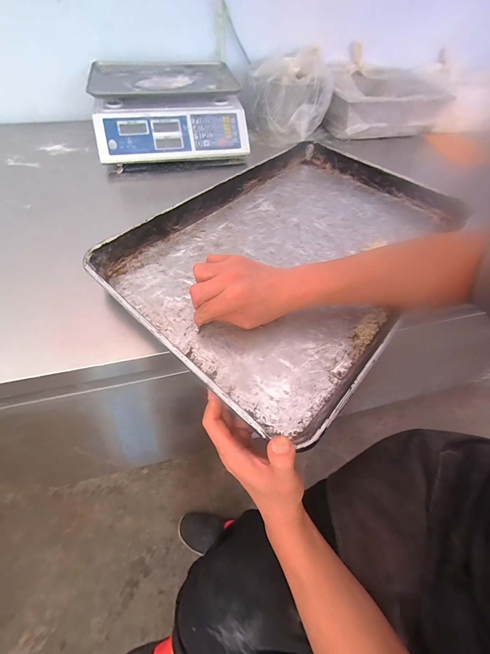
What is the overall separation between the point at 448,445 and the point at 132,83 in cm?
99.7

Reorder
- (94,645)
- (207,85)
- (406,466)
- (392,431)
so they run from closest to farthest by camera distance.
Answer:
(406,466)
(207,85)
(94,645)
(392,431)

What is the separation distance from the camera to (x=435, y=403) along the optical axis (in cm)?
121.0

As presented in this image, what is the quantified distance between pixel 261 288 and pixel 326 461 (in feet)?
3.16

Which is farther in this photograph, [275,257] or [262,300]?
[275,257]

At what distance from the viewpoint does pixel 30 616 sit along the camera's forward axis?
0.78 meters

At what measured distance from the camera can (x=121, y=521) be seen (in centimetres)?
91.5

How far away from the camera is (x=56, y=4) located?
2.222ft

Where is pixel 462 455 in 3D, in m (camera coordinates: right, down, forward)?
(0.336, 0.199, 0.427)

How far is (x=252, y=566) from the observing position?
1.035 ft

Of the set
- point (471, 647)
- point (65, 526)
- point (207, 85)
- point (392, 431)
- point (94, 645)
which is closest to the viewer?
point (471, 647)

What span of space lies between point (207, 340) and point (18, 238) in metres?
0.43

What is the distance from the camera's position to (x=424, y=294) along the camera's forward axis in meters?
0.36

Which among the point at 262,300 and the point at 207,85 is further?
the point at 207,85

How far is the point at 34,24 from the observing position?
68.9 cm

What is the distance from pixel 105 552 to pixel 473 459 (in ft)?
3.36

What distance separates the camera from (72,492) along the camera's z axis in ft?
3.18

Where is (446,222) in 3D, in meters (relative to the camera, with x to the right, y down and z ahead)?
(0.427, -0.221, 0.585)

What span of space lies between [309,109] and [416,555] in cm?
92.8

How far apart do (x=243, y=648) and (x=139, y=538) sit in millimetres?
758

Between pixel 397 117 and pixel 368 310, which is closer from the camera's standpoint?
pixel 368 310

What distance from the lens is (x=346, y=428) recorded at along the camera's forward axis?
1.14 meters

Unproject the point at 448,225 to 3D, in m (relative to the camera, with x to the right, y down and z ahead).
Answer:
(0.429, -0.214, 0.582)
